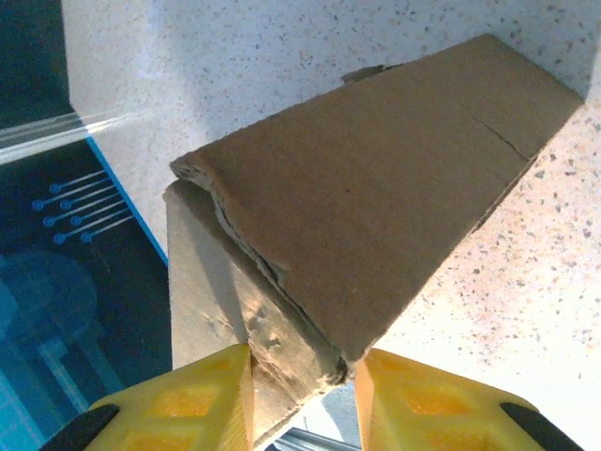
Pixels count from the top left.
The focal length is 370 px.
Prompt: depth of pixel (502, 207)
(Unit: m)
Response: approximately 0.192m

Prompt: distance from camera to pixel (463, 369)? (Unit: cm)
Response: approximately 26.5cm

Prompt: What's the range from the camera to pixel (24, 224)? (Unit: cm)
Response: approximately 65.1cm

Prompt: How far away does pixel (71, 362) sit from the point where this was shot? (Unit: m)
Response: approximately 0.624m

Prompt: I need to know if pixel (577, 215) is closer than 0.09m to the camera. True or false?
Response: false

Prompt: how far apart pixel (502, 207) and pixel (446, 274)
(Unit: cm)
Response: approximately 6.3cm

